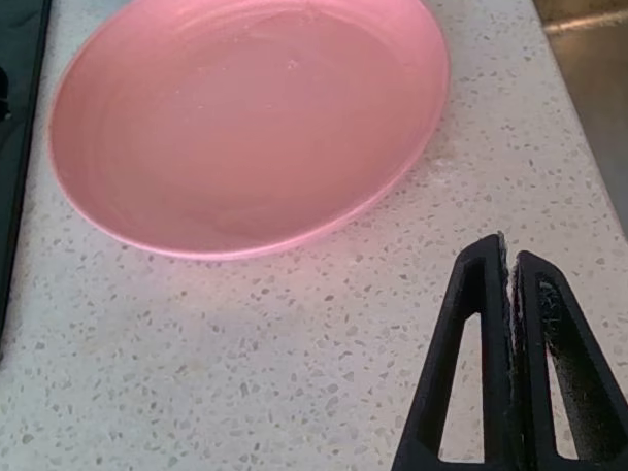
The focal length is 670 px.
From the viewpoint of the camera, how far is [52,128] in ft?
1.19

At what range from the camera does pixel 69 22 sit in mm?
453

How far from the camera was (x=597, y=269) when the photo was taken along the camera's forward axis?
275mm

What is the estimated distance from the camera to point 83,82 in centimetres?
39.0

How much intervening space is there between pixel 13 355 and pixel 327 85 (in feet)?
0.66

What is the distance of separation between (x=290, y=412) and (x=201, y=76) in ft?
0.69

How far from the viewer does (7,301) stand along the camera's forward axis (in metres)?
0.34

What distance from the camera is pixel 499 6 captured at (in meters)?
0.38

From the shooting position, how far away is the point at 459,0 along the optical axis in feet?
1.28

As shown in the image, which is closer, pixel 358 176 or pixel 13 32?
pixel 358 176

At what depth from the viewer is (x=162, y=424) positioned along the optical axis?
28.9cm

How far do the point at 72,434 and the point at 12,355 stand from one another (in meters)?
0.05

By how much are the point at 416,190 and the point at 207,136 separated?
4.73 inches

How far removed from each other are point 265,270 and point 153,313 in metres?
0.05

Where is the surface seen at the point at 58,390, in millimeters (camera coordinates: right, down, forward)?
(-109, 68, 310)

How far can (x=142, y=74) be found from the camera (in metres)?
0.40

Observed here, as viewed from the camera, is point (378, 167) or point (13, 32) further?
point (13, 32)

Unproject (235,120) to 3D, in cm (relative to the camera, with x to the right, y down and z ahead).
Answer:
(-4.0, -6.1, 37.8)

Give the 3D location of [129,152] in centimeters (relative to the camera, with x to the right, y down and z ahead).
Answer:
(-9.2, -4.2, 37.2)

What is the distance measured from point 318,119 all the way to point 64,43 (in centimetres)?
17.7
